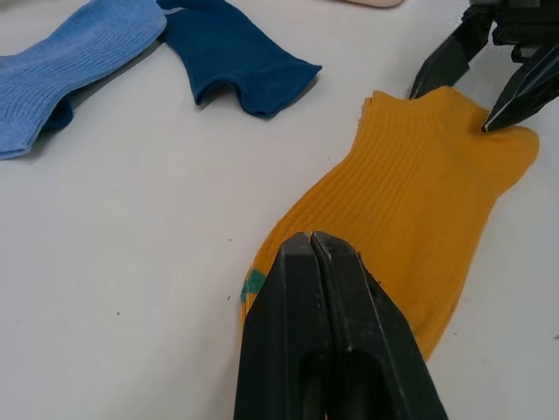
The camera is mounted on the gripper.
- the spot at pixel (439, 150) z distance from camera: 19 cm
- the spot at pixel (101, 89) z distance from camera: 24 cm
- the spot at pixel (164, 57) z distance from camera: 28 cm
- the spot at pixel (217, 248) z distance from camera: 15 cm
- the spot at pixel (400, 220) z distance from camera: 15 cm
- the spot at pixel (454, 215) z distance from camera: 16 cm
